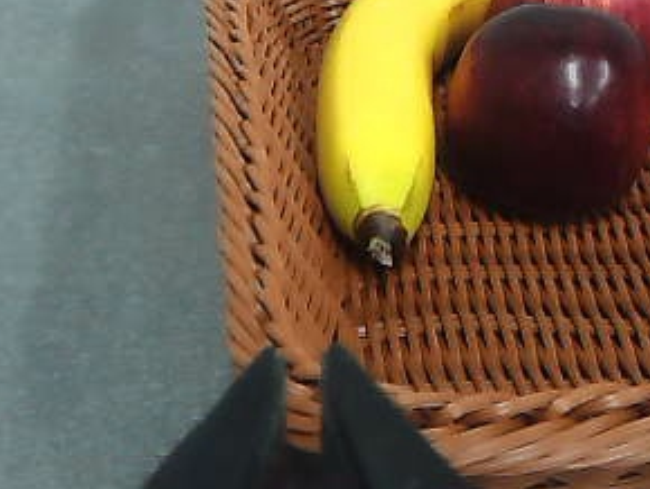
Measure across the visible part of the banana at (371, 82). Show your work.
Actual size ≈ 3.9 cm
Opposite edges: (321, 66), (434, 103)
Size in pixels = √((434 − 321)² + (103 − 66)²) = 119 px
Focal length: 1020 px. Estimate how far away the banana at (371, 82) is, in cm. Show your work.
Depth = focal length × actual size ÷ size in pixels = 1020 × 3.9 ÷ 119 = 33.4 cm
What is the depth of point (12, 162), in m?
0.366
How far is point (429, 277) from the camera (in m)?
0.299
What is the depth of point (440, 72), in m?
0.360
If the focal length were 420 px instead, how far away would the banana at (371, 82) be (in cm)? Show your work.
Depth = focal length × actual size ÷ size in pixels = 420 × 3.9 ÷ 119 = 13.8 cm
